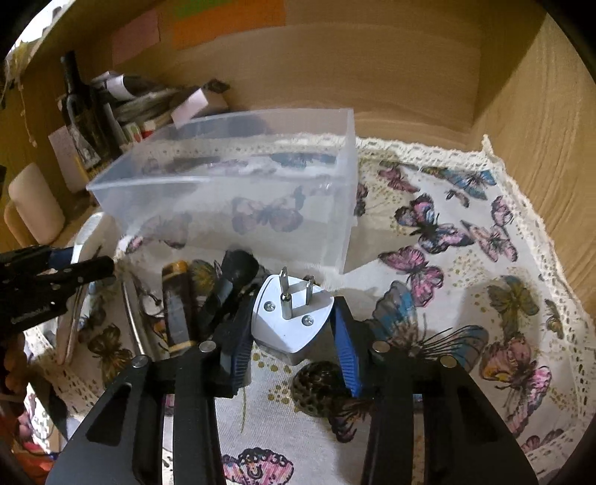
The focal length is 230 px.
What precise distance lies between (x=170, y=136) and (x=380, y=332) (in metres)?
0.349

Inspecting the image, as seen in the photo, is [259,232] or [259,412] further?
[259,232]

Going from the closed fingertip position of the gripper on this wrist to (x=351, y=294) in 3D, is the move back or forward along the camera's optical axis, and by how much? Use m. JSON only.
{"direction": "forward", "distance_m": 0.024}

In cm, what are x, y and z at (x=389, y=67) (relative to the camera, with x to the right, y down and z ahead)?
(14.8, -27.6, 24.9)

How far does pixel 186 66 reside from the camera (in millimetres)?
289

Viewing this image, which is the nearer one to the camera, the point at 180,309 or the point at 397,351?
the point at 397,351

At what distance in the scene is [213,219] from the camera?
0.161m

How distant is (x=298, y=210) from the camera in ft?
0.443

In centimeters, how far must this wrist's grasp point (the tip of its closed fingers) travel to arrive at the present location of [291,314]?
2.9

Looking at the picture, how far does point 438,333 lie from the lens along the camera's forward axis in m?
0.122

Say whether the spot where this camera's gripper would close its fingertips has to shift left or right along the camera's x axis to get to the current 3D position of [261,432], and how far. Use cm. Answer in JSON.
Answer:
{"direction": "left", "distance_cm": 1.8}

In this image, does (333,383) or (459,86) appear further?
(459,86)

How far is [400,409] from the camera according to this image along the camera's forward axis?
4.6 centimetres

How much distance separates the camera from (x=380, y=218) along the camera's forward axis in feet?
0.667

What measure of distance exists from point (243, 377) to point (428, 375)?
69mm

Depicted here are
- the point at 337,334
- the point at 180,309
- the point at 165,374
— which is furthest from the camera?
the point at 180,309

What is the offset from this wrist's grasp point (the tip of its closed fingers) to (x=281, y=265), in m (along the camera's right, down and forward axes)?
(-0.010, -0.023, 0.045)

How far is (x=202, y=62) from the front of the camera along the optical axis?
284 mm

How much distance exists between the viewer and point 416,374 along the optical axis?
0.206 ft

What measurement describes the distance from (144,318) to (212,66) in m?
0.398

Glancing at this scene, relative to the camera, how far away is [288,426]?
97 mm

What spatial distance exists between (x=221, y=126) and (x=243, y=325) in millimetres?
270

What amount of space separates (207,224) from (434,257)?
0.185 meters

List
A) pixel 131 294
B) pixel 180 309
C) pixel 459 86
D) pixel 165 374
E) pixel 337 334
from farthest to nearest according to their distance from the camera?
1. pixel 459 86
2. pixel 131 294
3. pixel 180 309
4. pixel 337 334
5. pixel 165 374

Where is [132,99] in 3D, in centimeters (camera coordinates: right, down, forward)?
(-27.3, -25.1, 25.7)

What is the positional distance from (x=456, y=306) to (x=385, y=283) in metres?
0.060

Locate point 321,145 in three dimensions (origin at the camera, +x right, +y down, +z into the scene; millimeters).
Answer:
(39, -137, 286)
